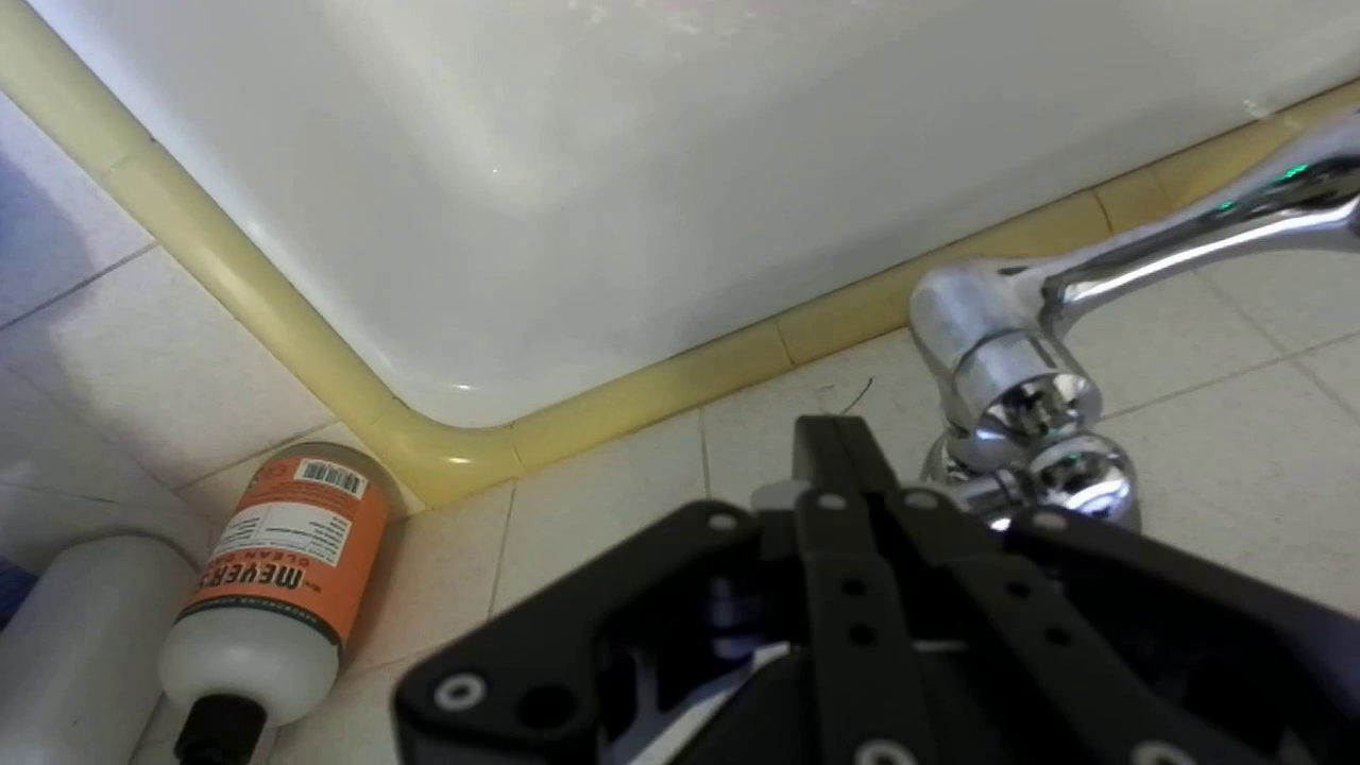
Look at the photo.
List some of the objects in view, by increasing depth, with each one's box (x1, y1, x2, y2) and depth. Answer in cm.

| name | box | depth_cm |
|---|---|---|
| chrome faucet | [910, 109, 1360, 528] | 17.5 |
| white plastic bottle | [159, 443, 393, 765] | 31.0 |
| white plastic bottle | [0, 536, 193, 765] | 36.5 |
| white sink | [30, 0, 1360, 427] | 36.7 |

